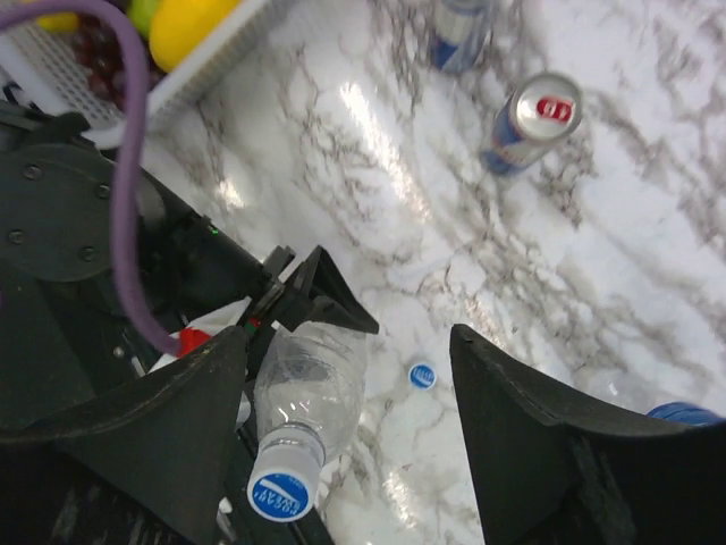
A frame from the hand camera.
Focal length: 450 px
In this picture, how far from the camera is pixel (154,457)? (in centimeters)
8.3
In this picture, how far from the camera is pixel (511,30)? (in centimeters)
44.6
In this picture, how far from the camera is pixel (431,43)? (in centimeters)
43.3
In this picture, how far from the camera is pixel (171,346)? (in centimeters)
17.7
In this picture, how far from the camera is pixel (6,175)? (in centimeters)
17.7
In this picture, how far from the camera is pixel (411,326)? (in centimeters)
46.3
